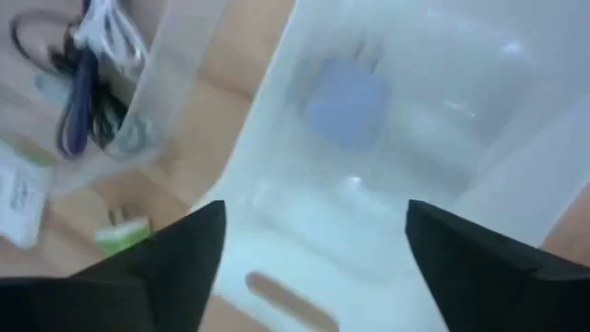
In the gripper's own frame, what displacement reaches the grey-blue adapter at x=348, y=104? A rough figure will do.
right by 0.03 metres, up by 0.02 metres, forward by 0.11 metres
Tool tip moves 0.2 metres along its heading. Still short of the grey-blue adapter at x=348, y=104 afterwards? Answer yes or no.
no
